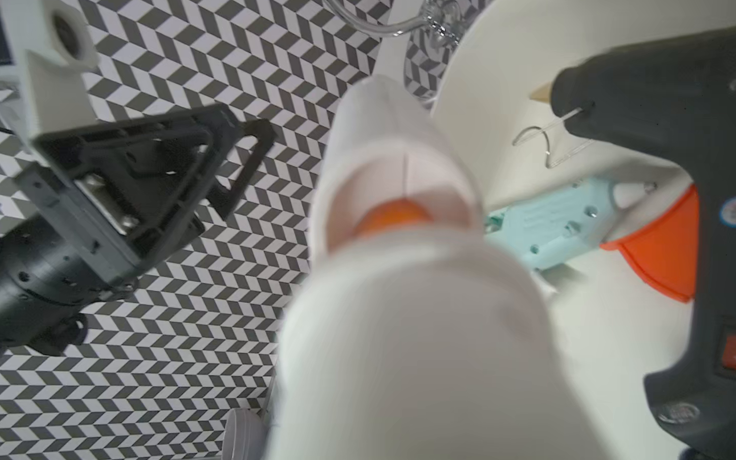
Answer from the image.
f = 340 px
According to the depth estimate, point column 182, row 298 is 21.3 inches from the camera.
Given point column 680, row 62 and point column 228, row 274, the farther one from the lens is point column 228, row 274.
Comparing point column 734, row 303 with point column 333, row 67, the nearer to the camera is point column 734, row 303.
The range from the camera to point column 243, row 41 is 17.4 inches.
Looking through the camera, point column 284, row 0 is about 17.7 inches away.
